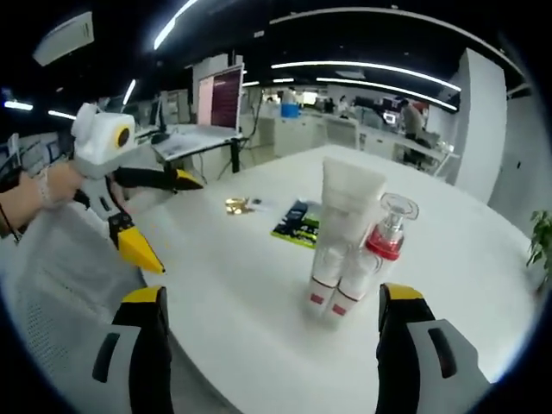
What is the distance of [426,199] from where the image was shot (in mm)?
490

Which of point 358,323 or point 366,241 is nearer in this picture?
point 366,241

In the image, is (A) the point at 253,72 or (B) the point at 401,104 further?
(A) the point at 253,72

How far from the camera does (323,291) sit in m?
0.166

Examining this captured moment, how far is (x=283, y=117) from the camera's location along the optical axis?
110.65 inches

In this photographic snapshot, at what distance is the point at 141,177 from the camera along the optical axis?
195 mm

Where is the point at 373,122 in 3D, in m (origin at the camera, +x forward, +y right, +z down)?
(3.531, 2.401, -2.053)

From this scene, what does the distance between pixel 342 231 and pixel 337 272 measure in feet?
0.132

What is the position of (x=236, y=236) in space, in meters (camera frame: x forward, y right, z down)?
(0.349, -0.070, 0.055)

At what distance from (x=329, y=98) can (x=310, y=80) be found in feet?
2.652

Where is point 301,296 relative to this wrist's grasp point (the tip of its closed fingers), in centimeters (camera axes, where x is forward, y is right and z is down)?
(11.0, 2.9, 7.0)

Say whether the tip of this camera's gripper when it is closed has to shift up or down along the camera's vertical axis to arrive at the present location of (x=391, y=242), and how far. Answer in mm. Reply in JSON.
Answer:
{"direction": "up", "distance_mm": 24}

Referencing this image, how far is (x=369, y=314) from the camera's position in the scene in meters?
0.200

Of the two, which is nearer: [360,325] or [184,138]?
[360,325]

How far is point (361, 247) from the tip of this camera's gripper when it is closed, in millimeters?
78

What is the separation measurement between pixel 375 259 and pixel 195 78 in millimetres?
5547

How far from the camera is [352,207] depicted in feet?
0.505

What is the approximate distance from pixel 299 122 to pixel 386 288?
2765mm

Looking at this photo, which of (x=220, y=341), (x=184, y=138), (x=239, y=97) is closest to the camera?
(x=220, y=341)

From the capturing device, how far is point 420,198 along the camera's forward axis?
49.3 cm

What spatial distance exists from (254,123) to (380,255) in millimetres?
3539

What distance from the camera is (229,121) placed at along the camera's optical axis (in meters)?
0.552

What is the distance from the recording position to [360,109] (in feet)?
13.673

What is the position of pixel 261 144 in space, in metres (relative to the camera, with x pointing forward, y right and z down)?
(3.730, -0.239, -1.357)

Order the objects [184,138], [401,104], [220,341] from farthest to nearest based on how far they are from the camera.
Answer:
[401,104] > [184,138] > [220,341]

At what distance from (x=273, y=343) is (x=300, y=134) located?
2.737 meters

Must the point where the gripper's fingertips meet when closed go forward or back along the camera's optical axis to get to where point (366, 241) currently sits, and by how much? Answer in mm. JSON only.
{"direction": "forward", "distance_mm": 27}
